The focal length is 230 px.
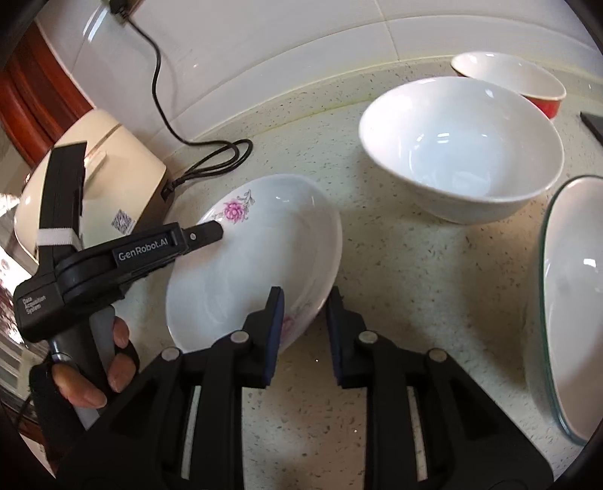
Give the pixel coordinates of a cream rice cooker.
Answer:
[101, 176]

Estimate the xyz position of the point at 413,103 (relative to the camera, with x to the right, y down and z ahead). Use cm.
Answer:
(7.1, -8.4, 11.7)

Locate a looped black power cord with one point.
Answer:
[211, 158]

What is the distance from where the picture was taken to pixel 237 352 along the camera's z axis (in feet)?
0.224

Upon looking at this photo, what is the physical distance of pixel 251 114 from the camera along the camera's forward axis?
0.931 ft

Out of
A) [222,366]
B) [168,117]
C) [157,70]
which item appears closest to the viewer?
[222,366]

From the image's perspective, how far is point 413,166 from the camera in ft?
0.424

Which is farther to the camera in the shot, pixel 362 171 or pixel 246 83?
pixel 246 83

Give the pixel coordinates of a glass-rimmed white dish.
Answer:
[576,301]

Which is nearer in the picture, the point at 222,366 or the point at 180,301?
the point at 222,366

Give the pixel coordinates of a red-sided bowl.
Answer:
(516,81)

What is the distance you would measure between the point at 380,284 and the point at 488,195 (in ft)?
0.316

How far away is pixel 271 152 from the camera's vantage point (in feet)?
0.843

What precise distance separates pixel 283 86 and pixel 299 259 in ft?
0.743

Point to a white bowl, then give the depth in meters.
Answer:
(463, 150), 0.119 meters

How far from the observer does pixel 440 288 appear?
0.347 ft

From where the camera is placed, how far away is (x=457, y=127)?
0.114 m

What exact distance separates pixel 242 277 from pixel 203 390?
0.382 ft

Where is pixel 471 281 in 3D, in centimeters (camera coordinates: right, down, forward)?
(9.2, 2.5, 9.9)

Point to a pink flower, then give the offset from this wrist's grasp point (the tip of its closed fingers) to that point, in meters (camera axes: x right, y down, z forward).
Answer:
(235, 212), offset (-0.053, -0.054, 0.040)

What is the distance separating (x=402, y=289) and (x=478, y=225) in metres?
0.064

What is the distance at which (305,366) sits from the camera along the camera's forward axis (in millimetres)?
114

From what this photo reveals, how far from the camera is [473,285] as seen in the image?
9.7cm
